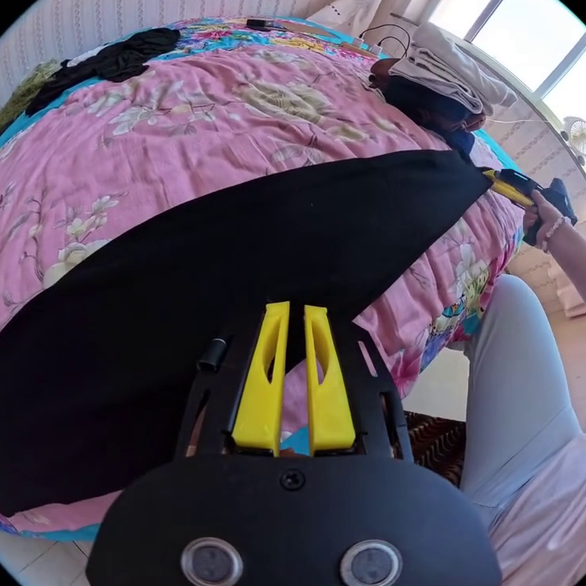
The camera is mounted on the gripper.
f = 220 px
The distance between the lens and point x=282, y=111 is 36.0cm.
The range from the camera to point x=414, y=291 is 26.7cm.
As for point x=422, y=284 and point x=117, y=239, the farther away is point x=422, y=284.
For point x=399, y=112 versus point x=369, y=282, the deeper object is point x=399, y=112.
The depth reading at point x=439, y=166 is 35.6cm.
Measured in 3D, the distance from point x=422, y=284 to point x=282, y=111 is 40.7cm.
